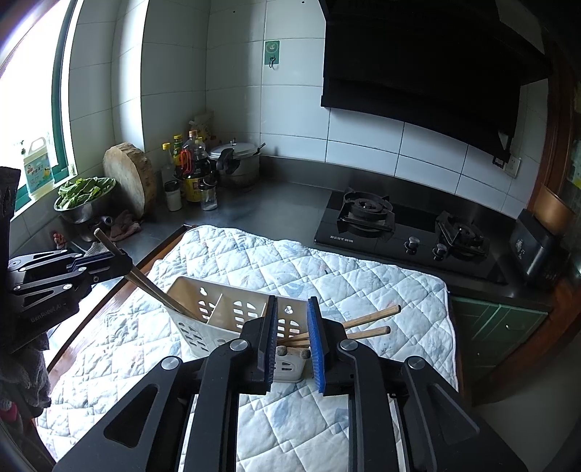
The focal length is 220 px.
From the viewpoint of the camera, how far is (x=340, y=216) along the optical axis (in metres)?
0.771

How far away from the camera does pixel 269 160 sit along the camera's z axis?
1024mm

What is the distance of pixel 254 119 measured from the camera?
0.952 metres

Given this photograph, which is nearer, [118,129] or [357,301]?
[357,301]

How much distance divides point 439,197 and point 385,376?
106.7 centimetres

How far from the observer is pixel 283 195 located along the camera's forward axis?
3.037ft

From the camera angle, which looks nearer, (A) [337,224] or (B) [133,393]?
(B) [133,393]

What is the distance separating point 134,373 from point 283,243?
471 mm

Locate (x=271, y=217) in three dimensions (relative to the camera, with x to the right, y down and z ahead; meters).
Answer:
(-0.064, -0.104, 0.769)

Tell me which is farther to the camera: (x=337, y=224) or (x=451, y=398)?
(x=337, y=224)

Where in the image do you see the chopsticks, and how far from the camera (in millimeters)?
(363, 321), 202 millimeters

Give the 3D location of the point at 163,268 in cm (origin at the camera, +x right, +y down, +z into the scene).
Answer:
(-31.2, 5.3, 48.9)

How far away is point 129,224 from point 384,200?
3.173 feet

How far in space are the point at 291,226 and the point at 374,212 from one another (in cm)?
29.9

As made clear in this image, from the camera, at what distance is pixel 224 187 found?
959 millimetres

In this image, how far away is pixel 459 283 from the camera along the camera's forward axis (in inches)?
20.94

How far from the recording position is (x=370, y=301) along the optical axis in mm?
449

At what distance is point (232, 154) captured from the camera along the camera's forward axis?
826mm
